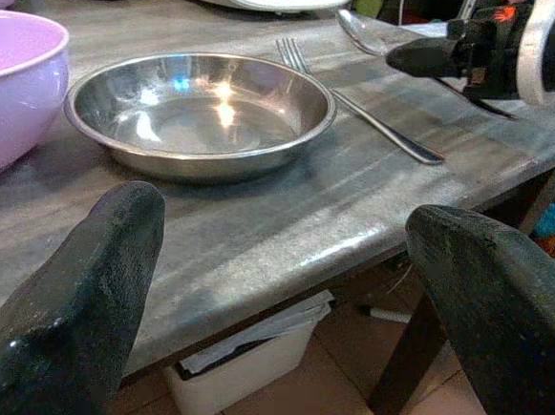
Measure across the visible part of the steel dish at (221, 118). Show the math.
Physical size ≈ 14.1 cm
Edges: (69, 118), (333, 118)
Size in pixels = 333 - 69 = 264 px
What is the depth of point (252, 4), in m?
0.499
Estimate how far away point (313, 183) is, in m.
0.215
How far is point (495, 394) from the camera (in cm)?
7.0
